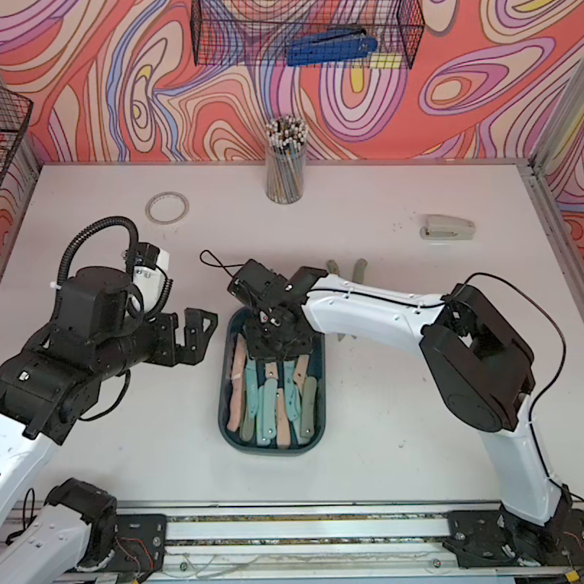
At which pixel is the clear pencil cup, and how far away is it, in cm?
(286, 138), 102.3 cm
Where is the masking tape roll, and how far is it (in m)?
(187, 207), 1.147 m
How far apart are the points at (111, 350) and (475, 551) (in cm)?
58.4
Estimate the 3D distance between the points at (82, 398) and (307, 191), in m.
0.77
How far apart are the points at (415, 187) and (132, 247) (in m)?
0.77
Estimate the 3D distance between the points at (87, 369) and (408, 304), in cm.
34.2
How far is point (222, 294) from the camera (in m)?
0.78
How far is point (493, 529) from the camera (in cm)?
75.3
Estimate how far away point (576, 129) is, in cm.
114.2
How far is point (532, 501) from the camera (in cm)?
61.5
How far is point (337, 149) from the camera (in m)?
1.25
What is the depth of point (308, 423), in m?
0.84
